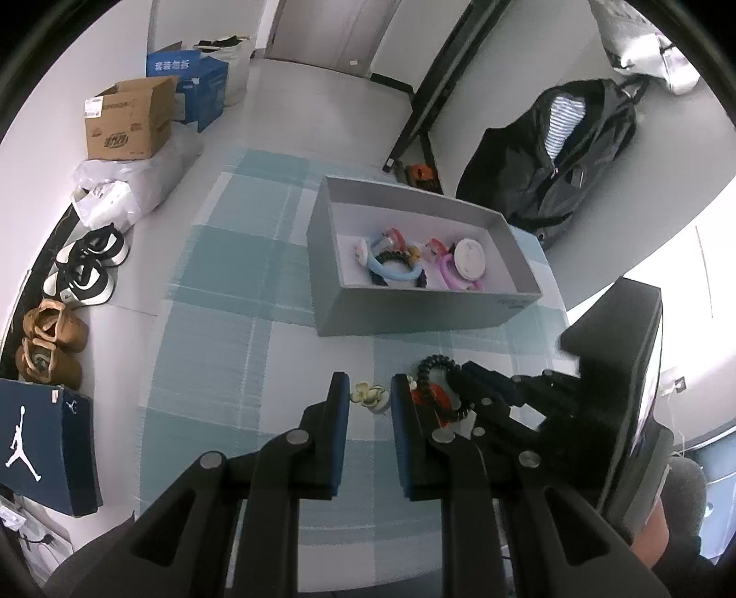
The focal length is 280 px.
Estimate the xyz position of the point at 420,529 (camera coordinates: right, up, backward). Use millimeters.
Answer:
(36, -147, -149)

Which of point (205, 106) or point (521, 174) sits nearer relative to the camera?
point (521, 174)

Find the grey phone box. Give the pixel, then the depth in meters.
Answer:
[413, 304], 0.174 meters

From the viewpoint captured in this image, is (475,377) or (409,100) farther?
(409,100)

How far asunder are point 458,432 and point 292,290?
163 mm

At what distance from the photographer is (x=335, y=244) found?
0.154 metres

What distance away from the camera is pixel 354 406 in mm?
179

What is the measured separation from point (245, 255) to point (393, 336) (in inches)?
5.11

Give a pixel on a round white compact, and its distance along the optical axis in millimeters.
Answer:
(468, 259), 264 millimeters

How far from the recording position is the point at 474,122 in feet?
2.865

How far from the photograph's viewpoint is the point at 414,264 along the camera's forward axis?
23.4 cm

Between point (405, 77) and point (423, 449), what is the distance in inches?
97.95

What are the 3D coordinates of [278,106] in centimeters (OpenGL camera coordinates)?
(-44.5, 103.1, -107.5)

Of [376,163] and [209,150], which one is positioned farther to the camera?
[376,163]

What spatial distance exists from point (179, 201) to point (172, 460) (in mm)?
821

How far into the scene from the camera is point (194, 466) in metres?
0.059

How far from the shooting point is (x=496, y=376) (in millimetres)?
184

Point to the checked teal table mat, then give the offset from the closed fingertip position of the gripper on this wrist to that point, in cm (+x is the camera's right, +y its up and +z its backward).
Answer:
[221,295], offset (-10.2, 4.8, -4.8)

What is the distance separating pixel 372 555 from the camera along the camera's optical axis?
131mm

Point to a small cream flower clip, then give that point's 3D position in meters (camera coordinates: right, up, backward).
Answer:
[370, 394], at (0.001, -0.036, -0.123)

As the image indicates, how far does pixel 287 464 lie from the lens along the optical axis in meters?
0.065
